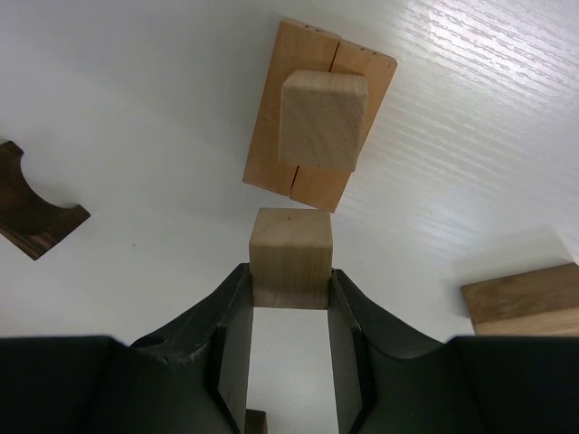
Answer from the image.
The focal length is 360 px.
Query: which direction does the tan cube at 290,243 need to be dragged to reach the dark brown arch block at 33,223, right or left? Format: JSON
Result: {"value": "left"}
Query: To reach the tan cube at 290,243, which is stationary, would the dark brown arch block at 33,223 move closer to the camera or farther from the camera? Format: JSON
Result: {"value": "closer"}
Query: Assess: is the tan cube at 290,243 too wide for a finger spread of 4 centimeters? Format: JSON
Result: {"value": false}
